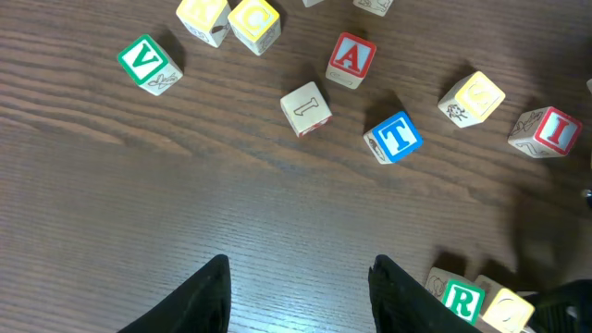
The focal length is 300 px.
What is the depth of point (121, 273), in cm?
25.3
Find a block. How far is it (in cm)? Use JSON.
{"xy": [146, 63], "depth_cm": 22.6}
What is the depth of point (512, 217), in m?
0.258
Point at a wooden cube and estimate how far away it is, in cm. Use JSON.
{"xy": [305, 107], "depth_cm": 22.7}
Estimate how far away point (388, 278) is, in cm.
7.7
